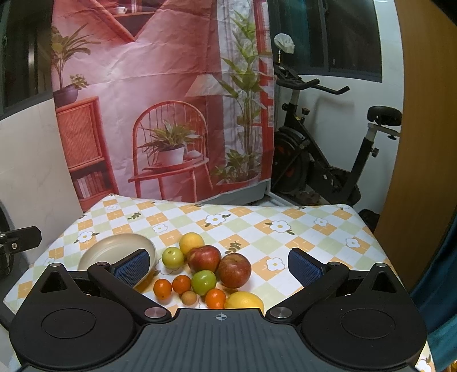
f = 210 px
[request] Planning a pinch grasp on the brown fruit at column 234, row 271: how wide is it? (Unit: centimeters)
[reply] 5.9 cm
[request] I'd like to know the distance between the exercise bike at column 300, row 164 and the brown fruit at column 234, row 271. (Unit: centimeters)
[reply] 118.5 cm
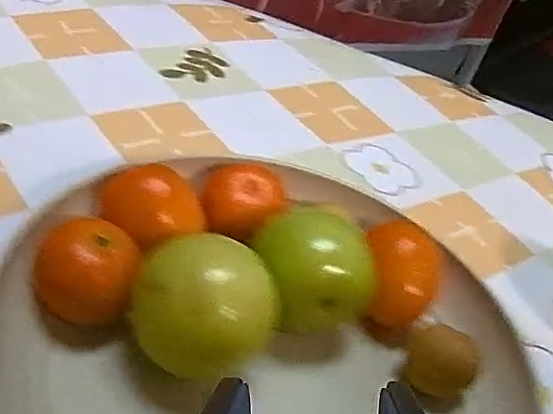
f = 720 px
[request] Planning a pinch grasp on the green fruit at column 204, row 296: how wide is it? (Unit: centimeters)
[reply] 4.5 cm
